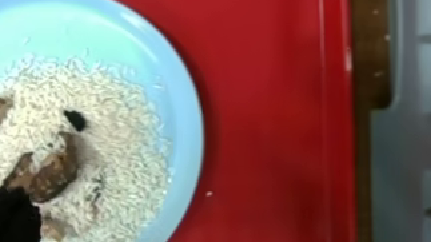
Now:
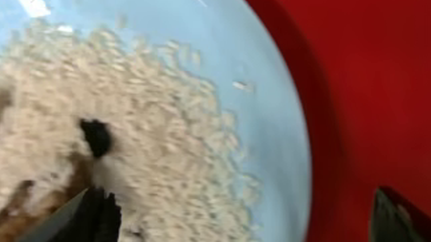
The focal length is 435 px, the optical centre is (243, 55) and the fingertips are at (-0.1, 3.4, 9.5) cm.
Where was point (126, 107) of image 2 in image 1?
[92, 102]
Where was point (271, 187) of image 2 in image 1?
[178, 144]
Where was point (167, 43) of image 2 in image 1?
[114, 64]
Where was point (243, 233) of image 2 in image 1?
[163, 173]
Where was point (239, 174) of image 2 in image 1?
[160, 138]
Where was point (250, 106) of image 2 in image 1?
[164, 98]
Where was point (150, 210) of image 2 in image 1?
[107, 164]
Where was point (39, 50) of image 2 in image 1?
[31, 71]
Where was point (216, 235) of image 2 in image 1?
[148, 177]
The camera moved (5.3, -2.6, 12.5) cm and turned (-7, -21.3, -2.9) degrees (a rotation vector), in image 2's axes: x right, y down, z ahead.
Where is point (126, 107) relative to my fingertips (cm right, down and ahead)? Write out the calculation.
Match in image 1: (92, 102)
Lens distortion: small
Without the rotation = (92, 102) rotated by (7, 21.3, 2.9) degrees = (259, 44)
Shift in x = 259 - 126 = 133 px
Pixels from centre = 259 - 243 = 16 px
Depth = (focal length * move right - pixels from centre * move ahead) / shift = (435 * 5.3 - 16 * 12.5) / 133 = (2305.5 - 200) / 133 = 2105.5 / 133 = 15.8 cm
Right of the camera = (x - centre x) * depth / focal length = (126 - 243) * 15.8 / 435 = -4.2 cm
Down from the camera = (y - centre y) * depth / focal length = (107 - 55) * 15.8 / 435 = 1.9 cm
From the fingertips = (right, down, depth) - fingertips = (-4.2, 1.9, 15.8) - (-0.1, 3.4, 9.5) = (-4.1, -1.5, 6.3) cm
Is that point where the fingertips would close? no
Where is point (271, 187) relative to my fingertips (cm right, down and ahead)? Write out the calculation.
Match in image 1: (178, 144)
Lens distortion: small
Without the rotation = (178, 144) rotated by (7, 21.3, 2.9) degrees = (339, 91)
Shift in y = 91 - 187 = -96 px
Pixels from centre = 91 - 55 = 36 px
Depth = (focal length * move down - pixels from centre * move ahead) / shift = (435 * (-2.6) - 36 * 12.5) / (-96) = (-1131 - 450) / (-96) = -1581 / (-96) = 16.5 cm
Right of the camera = (x - centre x) * depth / focal length = (271 - 243) * 16.5 / 435 = 1.1 cm
Down from the camera = (y - centre y) * depth / focal length = (187 - 55) * 16.5 / 435 = 5.0 cm
From the fingertips = (right, down, depth) - fingertips = (1.1, 5.0, 16.5) - (-0.1, 3.4, 9.5) = (1.2, 1.6, 7.0) cm
Is that point where the fingertips would close? no
